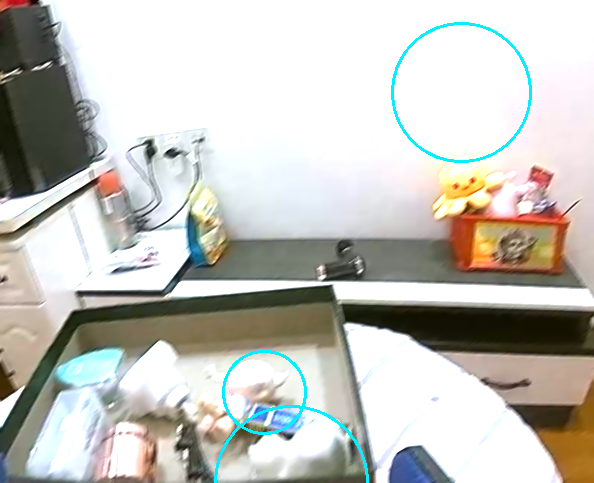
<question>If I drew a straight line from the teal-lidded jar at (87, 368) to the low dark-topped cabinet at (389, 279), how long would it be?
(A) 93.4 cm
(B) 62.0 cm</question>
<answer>A</answer>
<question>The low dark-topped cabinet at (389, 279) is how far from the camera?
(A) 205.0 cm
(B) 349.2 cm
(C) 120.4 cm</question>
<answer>C</answer>
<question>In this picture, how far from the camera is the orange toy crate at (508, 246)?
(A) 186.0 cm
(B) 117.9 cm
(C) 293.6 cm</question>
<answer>B</answer>
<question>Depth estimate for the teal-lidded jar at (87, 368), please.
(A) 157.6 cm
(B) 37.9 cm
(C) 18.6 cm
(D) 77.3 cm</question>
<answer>B</answer>
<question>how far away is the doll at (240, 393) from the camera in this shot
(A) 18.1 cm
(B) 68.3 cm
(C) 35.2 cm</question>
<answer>C</answer>
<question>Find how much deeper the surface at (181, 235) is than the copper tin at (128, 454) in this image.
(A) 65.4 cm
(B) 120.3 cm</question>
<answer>B</answer>
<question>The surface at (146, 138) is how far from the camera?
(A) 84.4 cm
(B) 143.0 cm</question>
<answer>B</answer>
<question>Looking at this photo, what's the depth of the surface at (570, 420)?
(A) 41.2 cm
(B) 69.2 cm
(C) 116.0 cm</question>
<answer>C</answer>
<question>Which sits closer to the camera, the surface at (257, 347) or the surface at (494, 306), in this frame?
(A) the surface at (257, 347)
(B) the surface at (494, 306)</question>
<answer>A</answer>
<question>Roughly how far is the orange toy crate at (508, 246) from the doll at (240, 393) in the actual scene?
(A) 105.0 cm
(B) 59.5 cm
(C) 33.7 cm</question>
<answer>A</answer>
